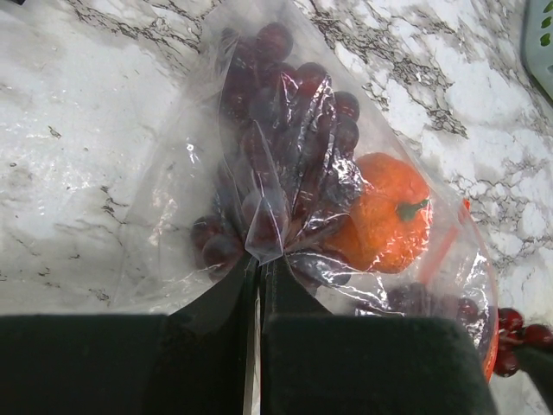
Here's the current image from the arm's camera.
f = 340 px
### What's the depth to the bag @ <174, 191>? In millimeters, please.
approximately 183 mm

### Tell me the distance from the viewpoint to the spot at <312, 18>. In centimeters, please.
approximately 24.0 cm

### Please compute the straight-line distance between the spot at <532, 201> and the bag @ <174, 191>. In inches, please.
approximately 17.5 in

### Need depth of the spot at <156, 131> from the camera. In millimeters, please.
approximately 180 mm

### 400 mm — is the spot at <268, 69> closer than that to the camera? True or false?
true

